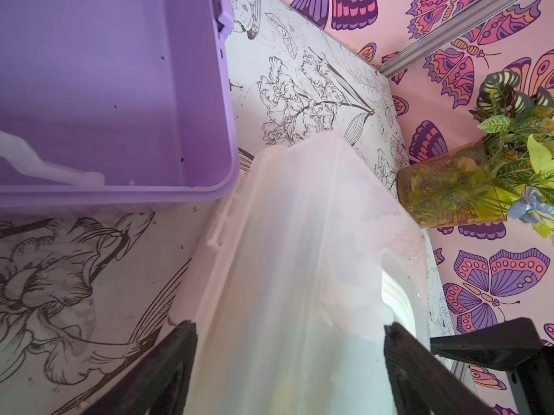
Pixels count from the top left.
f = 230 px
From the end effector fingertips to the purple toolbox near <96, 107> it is 0.189 m.
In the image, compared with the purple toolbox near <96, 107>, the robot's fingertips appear lower.
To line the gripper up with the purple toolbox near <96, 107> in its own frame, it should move 0.136 m to the left and 0.071 m up.
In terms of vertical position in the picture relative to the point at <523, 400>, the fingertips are further up.
